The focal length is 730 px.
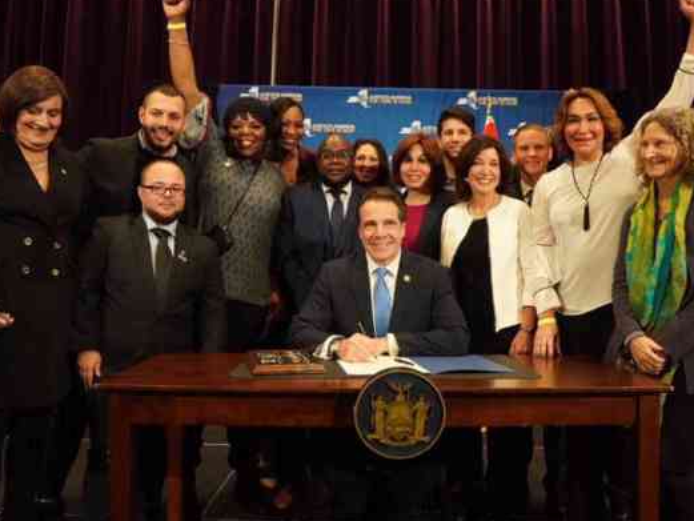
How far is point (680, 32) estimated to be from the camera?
5.34 metres

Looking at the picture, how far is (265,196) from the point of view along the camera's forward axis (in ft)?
10.6

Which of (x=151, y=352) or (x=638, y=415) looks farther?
(x=151, y=352)

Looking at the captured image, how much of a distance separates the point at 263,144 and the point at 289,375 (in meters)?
1.36

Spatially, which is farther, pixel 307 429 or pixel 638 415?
pixel 307 429

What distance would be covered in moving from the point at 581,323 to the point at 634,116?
3.01 m

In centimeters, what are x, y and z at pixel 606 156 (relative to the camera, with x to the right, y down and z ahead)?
(101, -40, 278)

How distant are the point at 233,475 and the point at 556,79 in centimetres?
359

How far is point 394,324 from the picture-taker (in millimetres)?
2673

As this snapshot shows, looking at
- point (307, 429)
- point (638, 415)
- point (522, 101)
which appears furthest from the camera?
point (522, 101)

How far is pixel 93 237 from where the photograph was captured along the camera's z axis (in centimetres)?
258

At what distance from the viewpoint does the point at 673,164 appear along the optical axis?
7.66 feet

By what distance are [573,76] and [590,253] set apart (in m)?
3.04

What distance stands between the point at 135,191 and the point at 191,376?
3.40ft

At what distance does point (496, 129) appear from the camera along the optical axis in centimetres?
500

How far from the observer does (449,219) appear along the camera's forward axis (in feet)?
10.2

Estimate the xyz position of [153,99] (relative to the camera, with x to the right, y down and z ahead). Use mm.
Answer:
(-746, -623, 2843)

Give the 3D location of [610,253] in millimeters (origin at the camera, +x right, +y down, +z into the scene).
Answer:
(987, -25, 2689)

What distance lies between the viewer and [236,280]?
316 cm

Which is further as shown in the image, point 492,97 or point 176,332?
point 492,97

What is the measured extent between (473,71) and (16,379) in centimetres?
403

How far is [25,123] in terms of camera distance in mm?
2417

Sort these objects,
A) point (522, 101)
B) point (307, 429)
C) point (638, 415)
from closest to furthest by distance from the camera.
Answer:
1. point (638, 415)
2. point (307, 429)
3. point (522, 101)
